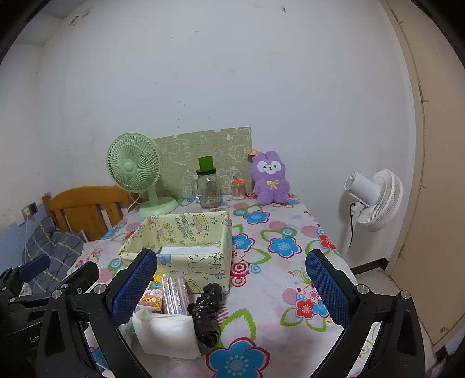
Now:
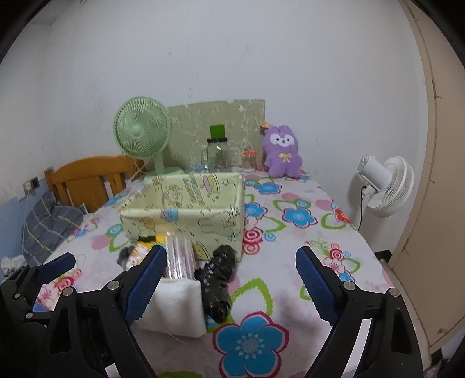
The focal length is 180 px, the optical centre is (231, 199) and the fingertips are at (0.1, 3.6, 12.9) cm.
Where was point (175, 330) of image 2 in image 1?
[174, 354]
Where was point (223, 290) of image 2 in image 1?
[212, 322]
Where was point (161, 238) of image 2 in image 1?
[158, 277]
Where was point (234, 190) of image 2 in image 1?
[221, 227]
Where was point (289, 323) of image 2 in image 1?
[270, 346]
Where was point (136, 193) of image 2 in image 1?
[132, 234]
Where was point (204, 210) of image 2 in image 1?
[195, 248]
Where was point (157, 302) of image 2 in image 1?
[157, 333]
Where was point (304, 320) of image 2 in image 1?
[284, 343]
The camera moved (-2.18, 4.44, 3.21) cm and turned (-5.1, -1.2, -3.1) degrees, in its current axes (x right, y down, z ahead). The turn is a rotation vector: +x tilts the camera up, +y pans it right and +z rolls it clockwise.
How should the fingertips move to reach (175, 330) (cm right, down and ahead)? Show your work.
In image 1: (174, 354)
Lens distortion: too large to triangulate
Depth by eye ≈ 15.8 cm
Right of the camera ≈ -6.3 cm
Down from the camera ≈ 15.1 cm
Offset = (right, down, depth) - fingertips = (-6.3, 15.1, 15.8) - (0.1, 3.6, 12.9) = (-6.4, 11.5, 2.9) cm
Is that point where the fingertips would close? no
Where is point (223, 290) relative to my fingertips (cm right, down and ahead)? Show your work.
In image 1: (212, 322)
Lens distortion: too large to triangulate
Depth by eye ≈ 19.0 cm
Right of the camera ≈ -0.9 cm
Down from the camera ≈ 10.7 cm
Offset = (right, down, depth) - fingertips = (-0.9, 10.7, 19.0) - (0.1, 3.6, 12.9) = (-1.0, 7.1, 6.1) cm
Is that point where the fingertips would close? no
